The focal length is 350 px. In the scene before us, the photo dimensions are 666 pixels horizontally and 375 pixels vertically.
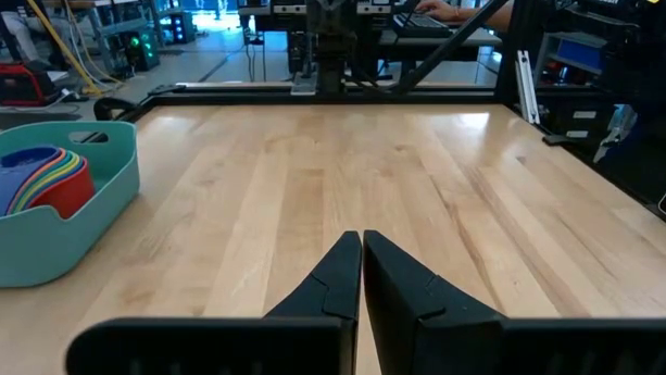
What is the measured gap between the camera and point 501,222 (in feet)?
1.25

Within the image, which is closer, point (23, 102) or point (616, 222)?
point (616, 222)

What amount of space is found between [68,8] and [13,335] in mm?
4657

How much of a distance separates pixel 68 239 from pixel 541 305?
0.40 metres

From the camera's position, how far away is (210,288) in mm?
299

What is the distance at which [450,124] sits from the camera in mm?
636

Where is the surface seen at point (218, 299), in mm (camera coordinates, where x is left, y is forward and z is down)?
(94, 288, 92)

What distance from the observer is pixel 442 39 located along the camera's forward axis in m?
1.03

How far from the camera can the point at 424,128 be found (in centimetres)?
61.4

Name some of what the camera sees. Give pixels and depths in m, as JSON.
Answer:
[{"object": "basket", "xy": [48, 248], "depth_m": 0.284}]

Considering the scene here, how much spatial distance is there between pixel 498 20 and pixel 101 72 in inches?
183.48

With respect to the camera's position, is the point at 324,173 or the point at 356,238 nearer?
the point at 356,238

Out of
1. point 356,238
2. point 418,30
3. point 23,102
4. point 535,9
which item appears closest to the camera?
point 356,238

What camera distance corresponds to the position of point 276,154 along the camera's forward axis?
527 mm

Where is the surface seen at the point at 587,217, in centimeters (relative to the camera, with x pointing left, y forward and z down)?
(-28.2, 38.8, 3.4)

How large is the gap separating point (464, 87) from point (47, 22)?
1197 millimetres

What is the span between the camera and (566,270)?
318 millimetres

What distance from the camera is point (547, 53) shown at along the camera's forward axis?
11.719 feet
